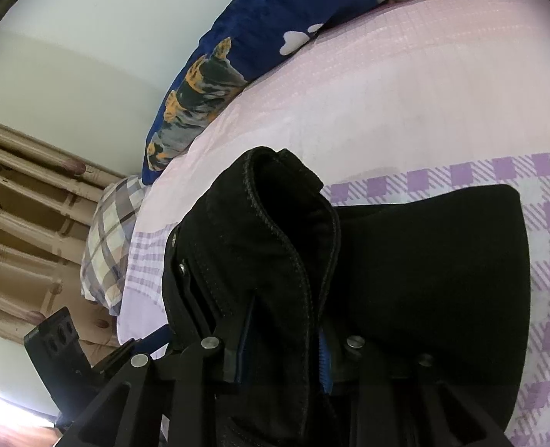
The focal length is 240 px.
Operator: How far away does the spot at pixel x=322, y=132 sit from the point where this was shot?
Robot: around 17.4 centimeters
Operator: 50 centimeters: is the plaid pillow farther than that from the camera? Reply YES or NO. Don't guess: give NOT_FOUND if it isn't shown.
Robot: YES
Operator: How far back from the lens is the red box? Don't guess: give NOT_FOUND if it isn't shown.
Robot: NOT_FOUND
